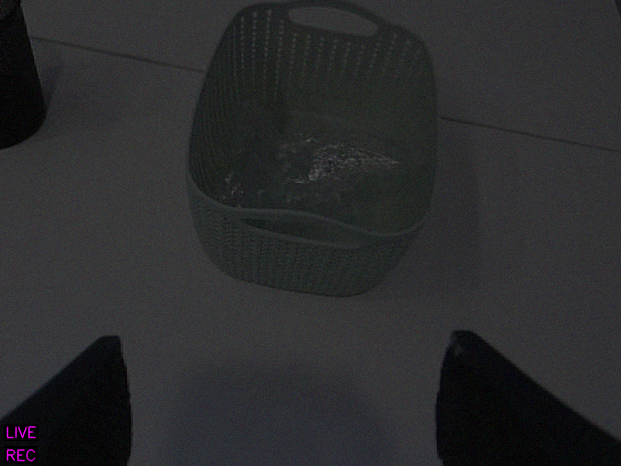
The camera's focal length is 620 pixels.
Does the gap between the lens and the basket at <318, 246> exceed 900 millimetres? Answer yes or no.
no

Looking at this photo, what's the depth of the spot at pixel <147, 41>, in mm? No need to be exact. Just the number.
562

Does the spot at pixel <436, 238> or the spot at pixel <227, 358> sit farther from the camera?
spot at pixel <436, 238>

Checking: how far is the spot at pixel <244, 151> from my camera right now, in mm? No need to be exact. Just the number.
414

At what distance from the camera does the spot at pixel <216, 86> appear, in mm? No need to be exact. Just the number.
444

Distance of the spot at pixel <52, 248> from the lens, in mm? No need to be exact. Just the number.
417

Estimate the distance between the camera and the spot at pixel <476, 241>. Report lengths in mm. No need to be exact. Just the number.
472

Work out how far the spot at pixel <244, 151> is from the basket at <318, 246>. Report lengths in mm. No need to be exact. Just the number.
96

